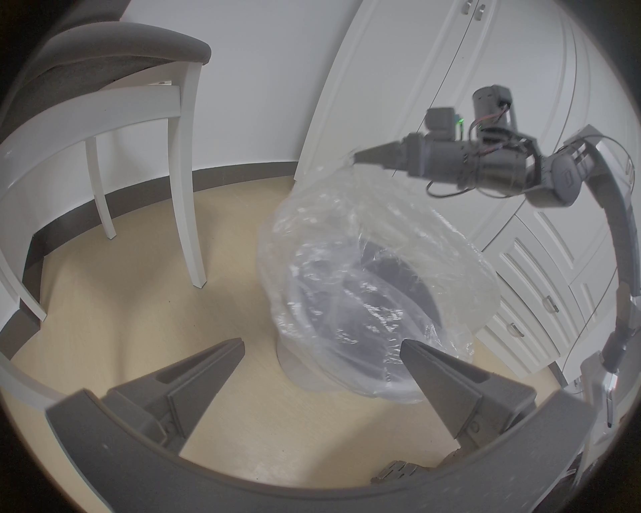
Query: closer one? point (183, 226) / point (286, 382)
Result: point (183, 226)
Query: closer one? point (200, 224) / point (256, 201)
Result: point (200, 224)
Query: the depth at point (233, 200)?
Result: roughly 641 mm
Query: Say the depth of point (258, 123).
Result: roughly 614 mm
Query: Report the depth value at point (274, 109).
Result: roughly 619 mm
